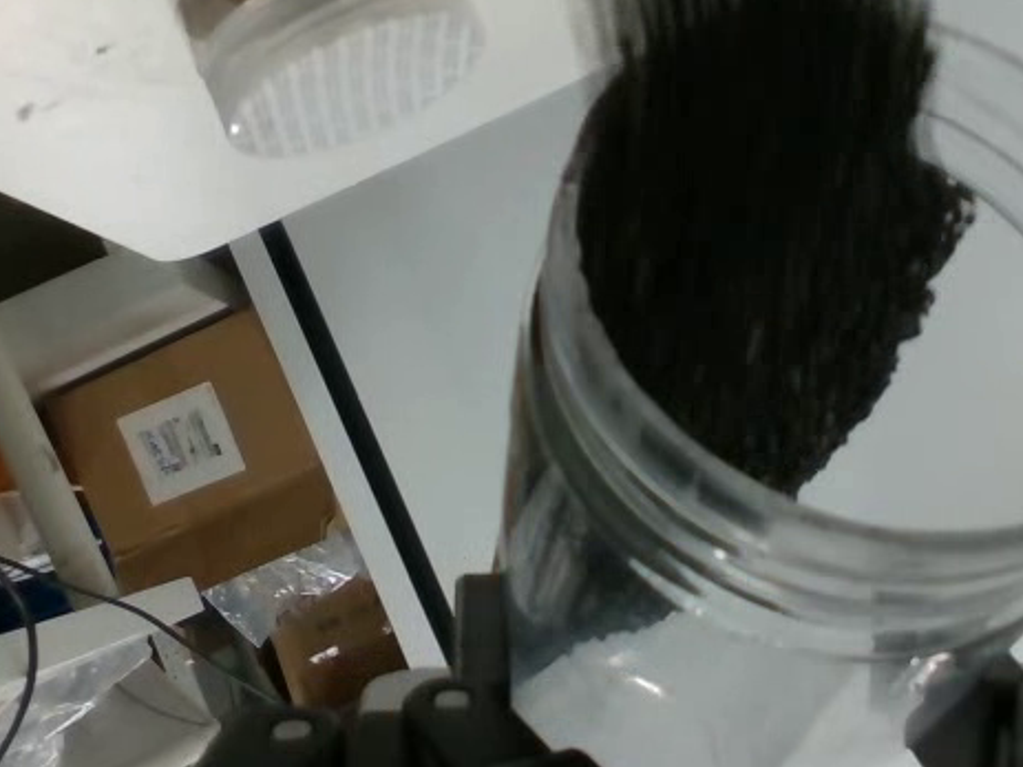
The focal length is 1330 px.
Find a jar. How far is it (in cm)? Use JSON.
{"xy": [325, 40], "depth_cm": 28.0}
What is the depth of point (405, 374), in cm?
101.9
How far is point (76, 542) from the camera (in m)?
1.127
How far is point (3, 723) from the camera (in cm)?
88.5
